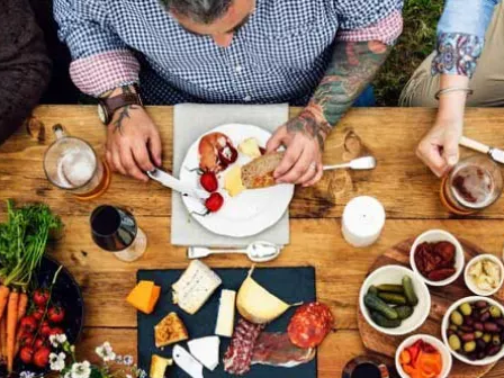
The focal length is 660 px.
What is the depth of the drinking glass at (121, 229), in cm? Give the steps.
Edge pixels: (90, 234), (145, 234)
True size across the line of sight ≈ 14.0 cm
Apparent size = 145 - 90 = 55 px
Depth = focal length * true size / apparent size = 660 * 14.0 / 55 = 168.0 cm
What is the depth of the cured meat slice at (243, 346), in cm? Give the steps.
Edge pixels: (252, 321), (232, 374)
True size across the line of sight ≈ 15.4 cm
Apparent size = sqrt((252 - 232)^2 + (374 - 321)^2) = 57 px
Depth = focal length * true size / apparent size = 660 * 15.4 / 57 = 178.3 cm
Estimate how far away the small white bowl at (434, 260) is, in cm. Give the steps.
Edge pixels: (408, 258), (467, 258)
True size across the line of sight ≈ 15.6 cm
Apparent size = 467 - 408 = 59 px
Depth = focal length * true size / apparent size = 660 * 15.6 / 59 = 174.5 cm
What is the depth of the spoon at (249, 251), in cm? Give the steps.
Edge pixels: (186, 252), (281, 251)
True size across the line of sight ≈ 26.4 cm
Apparent size = sqrt((281 - 186)^2 + (252 - 251)^2) = 95 px
Depth = focal length * true size / apparent size = 660 * 26.4 / 95 = 183.4 cm
